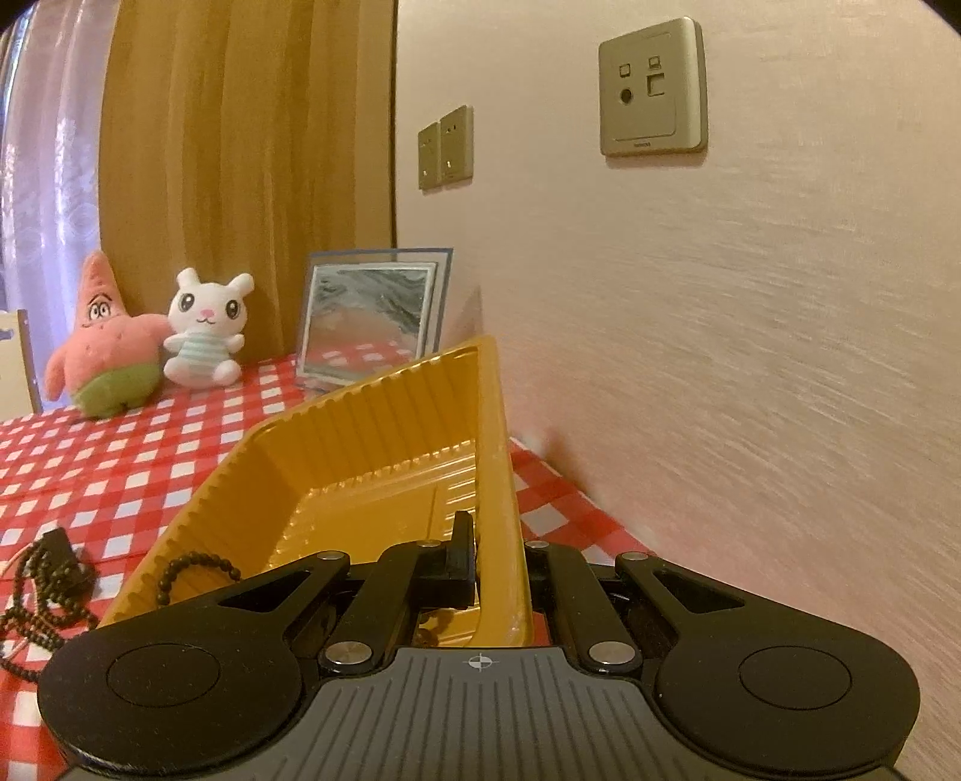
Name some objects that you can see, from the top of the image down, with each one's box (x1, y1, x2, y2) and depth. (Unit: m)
1. yellow curtain: [99, 0, 396, 361], 0.524 m
2. beige wall socket: [599, 17, 708, 156], 0.187 m
3. beige wall socket: [439, 105, 473, 184], 0.414 m
4. beige wall socket: [417, 122, 442, 190], 0.490 m
5. picture frame: [305, 248, 453, 357], 0.422 m
6. picture frame: [296, 252, 443, 390], 0.467 m
7. white plush toy: [164, 268, 254, 389], 0.525 m
8. dark bead necklace: [157, 551, 241, 606], 0.169 m

